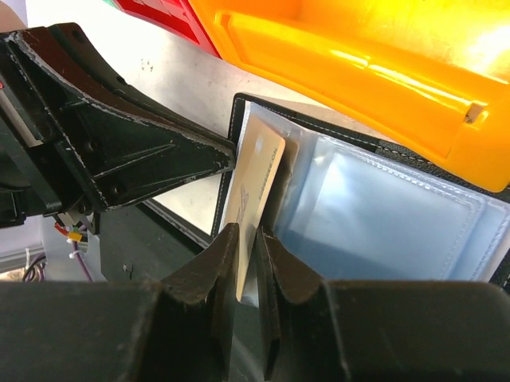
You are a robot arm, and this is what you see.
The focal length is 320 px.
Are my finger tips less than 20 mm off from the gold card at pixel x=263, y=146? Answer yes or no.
no

